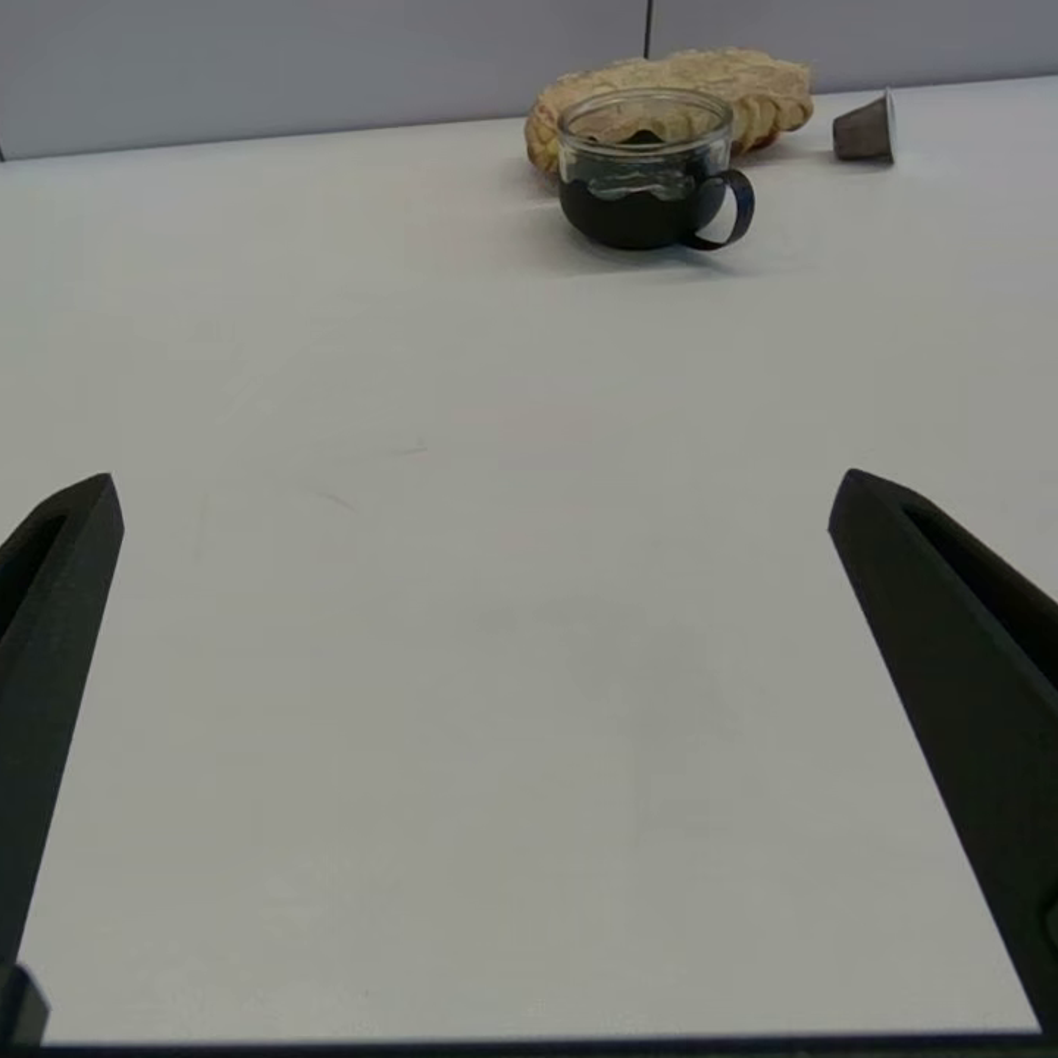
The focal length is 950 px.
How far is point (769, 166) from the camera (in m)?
0.496
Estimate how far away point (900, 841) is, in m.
0.208
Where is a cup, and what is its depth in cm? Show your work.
Pixel: (648, 174)
Edge pixels: (560, 169), (733, 169)
Apparent size = 733 − 560 = 173 px
Actual size ≈ 7.4 cm
Distance = focal length × actual size ÷ apparent size = 950 × 7.4 ÷ 173 = 40.6 cm
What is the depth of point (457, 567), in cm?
28.6
